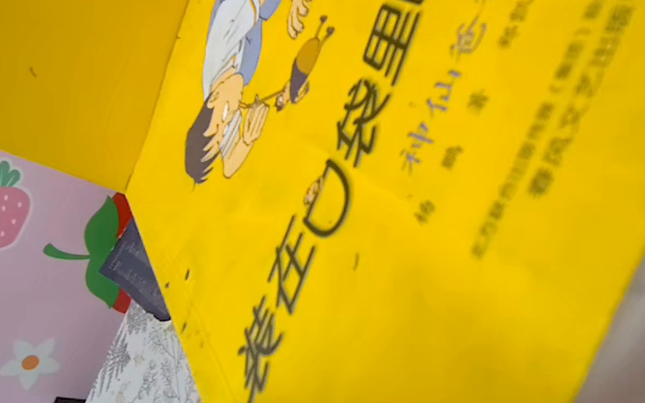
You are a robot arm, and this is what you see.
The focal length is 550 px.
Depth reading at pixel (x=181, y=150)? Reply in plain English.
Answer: From the viewpoint of this photo, pixel (x=181, y=150) is 18.4 cm away.
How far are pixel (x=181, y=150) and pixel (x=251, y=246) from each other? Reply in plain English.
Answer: Measured point to point, pixel (x=181, y=150) and pixel (x=251, y=246) are 7.7 cm apart.
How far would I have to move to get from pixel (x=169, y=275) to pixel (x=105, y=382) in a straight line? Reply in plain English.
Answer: The 3D distance between pixel (x=169, y=275) and pixel (x=105, y=382) comes to 53.8 cm.
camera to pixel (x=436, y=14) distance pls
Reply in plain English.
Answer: Relative to the camera, pixel (x=436, y=14) sits at a depth of 8.5 cm.
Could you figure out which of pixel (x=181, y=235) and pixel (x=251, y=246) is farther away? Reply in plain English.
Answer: Of the pair pixel (x=181, y=235) and pixel (x=251, y=246), the one farther out is pixel (x=181, y=235).
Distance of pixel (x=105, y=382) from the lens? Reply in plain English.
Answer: Seen from the camera, pixel (x=105, y=382) lies at a depth of 62.9 cm.
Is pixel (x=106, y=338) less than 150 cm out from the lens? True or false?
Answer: True
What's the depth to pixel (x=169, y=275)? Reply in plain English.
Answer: From the viewpoint of this photo, pixel (x=169, y=275) is 15.9 cm away.
